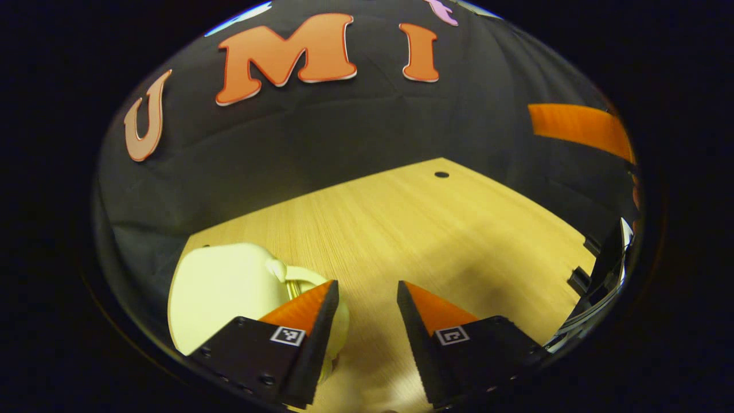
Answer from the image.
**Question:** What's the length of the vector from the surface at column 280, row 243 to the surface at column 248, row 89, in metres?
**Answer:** around 0.477 metres

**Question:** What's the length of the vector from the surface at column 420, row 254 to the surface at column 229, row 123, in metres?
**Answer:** around 0.609 metres

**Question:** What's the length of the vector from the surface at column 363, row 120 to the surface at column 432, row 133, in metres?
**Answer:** around 0.330 metres

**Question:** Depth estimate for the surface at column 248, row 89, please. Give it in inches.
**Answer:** around 11.5 inches

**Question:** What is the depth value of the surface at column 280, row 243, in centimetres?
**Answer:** around 43.4 centimetres

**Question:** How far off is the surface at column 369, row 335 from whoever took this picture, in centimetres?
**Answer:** around 22.6 centimetres

